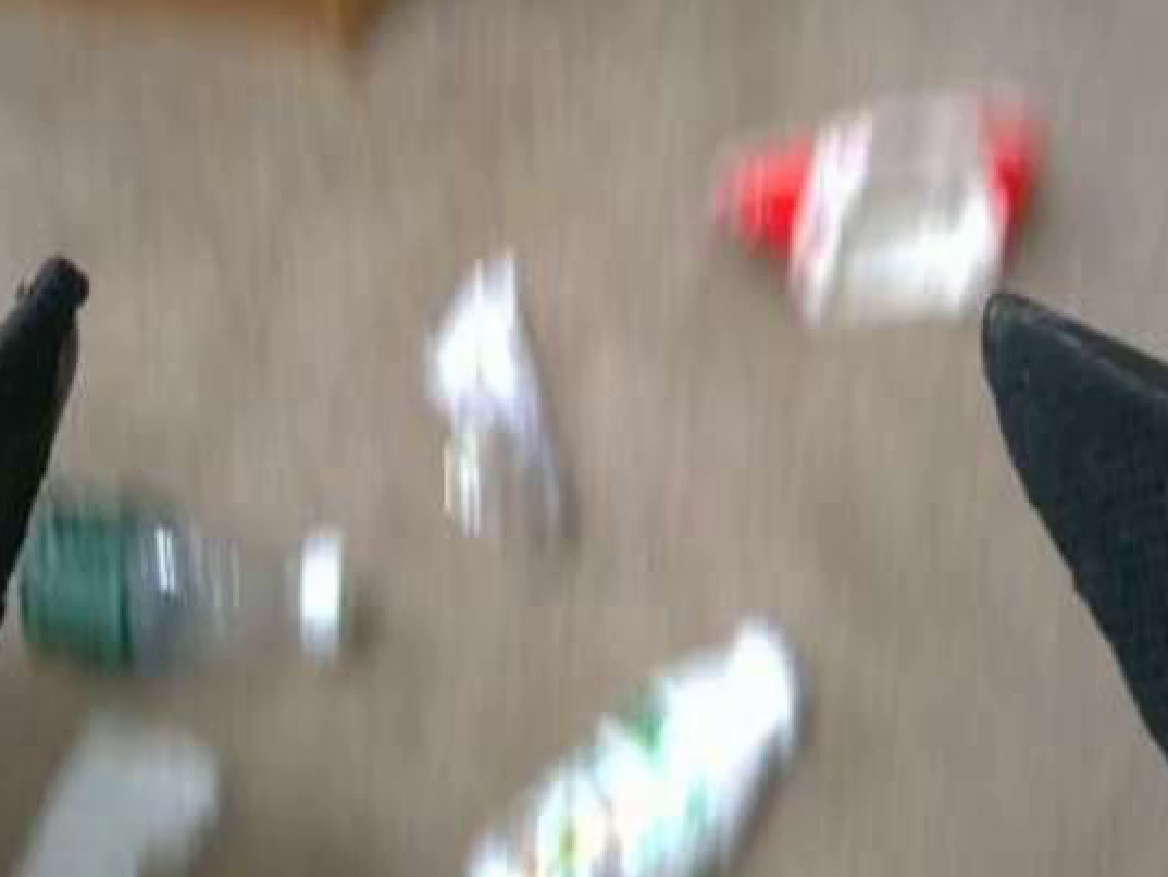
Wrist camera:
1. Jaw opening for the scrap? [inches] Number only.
2.3
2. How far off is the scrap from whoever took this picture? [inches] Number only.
20.9
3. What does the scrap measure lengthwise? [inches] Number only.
5.7
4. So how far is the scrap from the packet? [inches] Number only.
7.3
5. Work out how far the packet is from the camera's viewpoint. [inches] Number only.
15.3
